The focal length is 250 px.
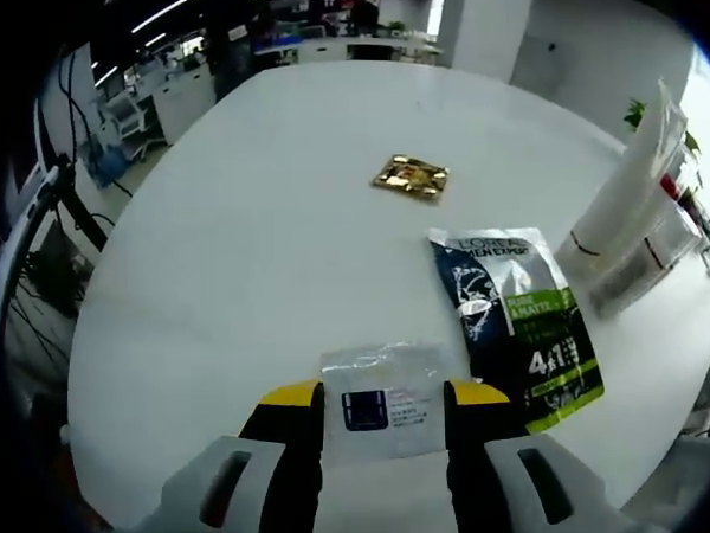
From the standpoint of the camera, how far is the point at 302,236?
185mm

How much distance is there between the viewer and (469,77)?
618 millimetres

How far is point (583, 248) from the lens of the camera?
0.135 metres

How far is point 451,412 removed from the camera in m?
0.076

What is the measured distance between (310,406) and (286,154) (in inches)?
10.05

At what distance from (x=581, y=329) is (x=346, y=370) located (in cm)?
17.8

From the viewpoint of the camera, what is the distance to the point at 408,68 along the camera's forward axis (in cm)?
60.6

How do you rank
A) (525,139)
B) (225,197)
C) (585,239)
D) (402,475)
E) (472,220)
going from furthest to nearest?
(525,139), (225,197), (472,220), (585,239), (402,475)

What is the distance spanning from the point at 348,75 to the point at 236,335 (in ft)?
2.099

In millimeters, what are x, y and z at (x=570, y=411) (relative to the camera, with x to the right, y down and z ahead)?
(143, 97, 99)

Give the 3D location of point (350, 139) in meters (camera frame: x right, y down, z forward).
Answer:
(-0.007, -0.152, 0.273)

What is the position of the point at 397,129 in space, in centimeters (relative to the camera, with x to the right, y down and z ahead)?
(5.2, -18.0, 29.2)

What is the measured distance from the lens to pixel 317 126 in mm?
299

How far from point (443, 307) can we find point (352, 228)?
8.8cm

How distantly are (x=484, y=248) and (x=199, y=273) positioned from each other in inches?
8.70

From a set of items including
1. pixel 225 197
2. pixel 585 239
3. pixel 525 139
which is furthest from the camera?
pixel 525 139

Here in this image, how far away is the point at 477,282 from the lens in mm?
155

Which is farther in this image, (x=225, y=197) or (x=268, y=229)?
(x=225, y=197)

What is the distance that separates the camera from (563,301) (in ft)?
0.471

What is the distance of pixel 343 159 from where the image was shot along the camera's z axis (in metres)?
0.246

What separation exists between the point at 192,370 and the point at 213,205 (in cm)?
15.4

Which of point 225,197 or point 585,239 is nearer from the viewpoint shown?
point 585,239

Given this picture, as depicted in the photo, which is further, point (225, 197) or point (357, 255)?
point (225, 197)
